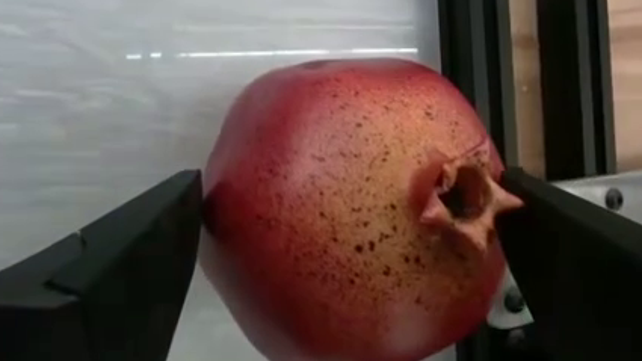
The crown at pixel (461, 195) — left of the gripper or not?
No.
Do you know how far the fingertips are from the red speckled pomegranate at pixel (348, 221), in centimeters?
1.6
